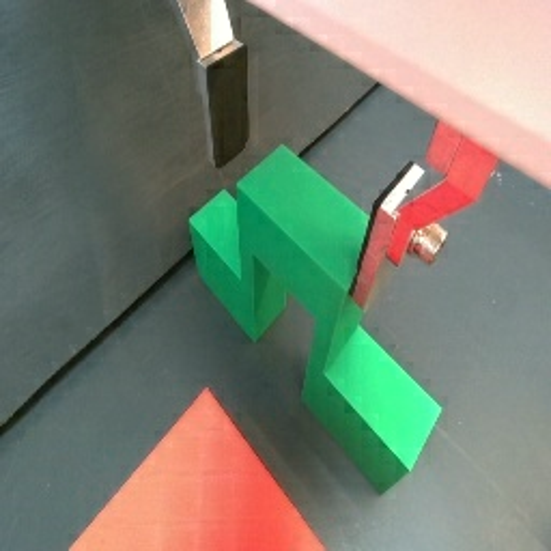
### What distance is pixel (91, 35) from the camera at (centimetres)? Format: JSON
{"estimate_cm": 20.7}

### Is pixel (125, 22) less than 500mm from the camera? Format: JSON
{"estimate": true}

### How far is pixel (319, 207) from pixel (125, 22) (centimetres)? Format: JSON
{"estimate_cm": 17.0}

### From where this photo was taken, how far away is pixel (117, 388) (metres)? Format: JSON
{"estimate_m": 0.211}

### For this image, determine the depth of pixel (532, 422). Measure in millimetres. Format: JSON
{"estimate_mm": 205}

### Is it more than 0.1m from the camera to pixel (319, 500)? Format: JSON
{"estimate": true}

